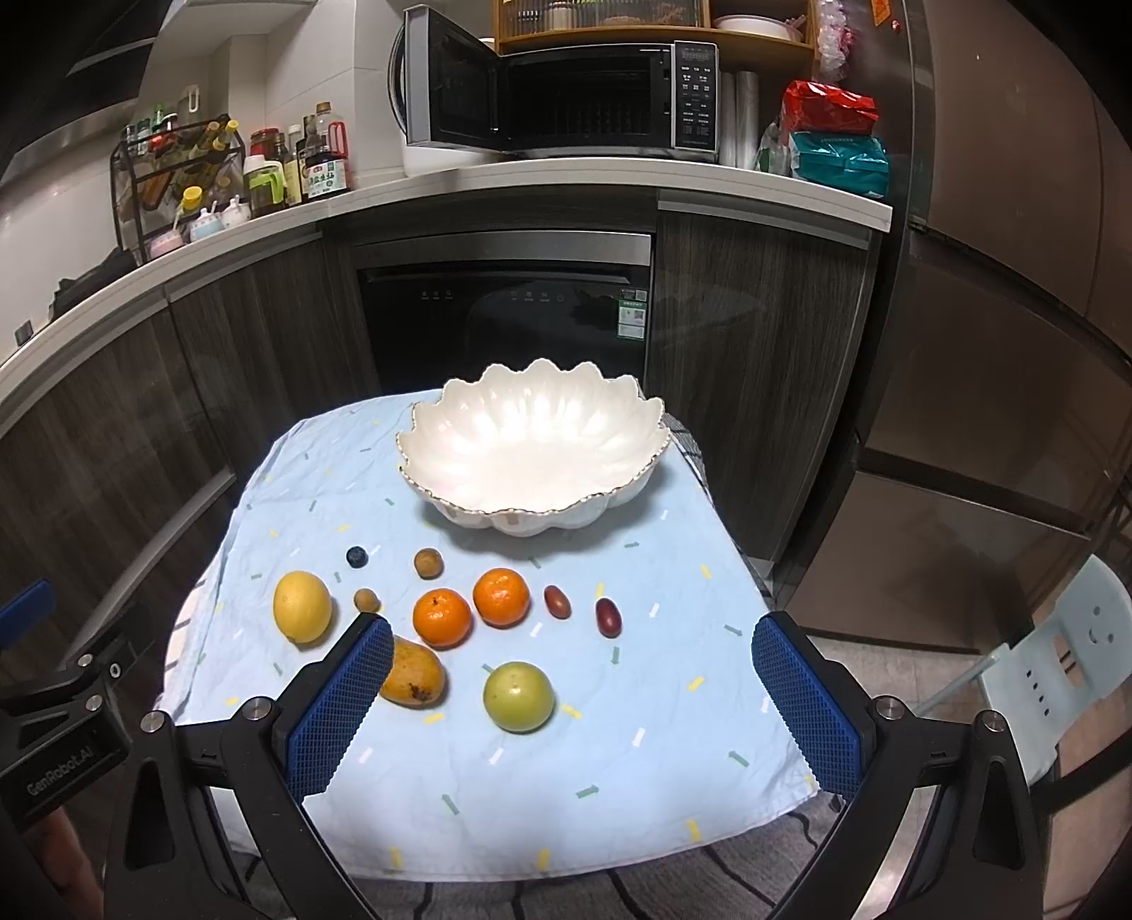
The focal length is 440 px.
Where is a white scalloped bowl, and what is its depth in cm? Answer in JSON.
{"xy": [536, 449], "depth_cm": 51.2}
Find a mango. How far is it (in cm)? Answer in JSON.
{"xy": [414, 681], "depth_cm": 26.2}
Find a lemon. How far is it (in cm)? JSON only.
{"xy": [301, 605], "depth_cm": 29.2}
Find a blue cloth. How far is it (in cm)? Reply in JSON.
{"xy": [666, 749], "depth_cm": 25.1}
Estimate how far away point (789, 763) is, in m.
0.228
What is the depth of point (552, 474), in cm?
47.5
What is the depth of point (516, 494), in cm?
45.0
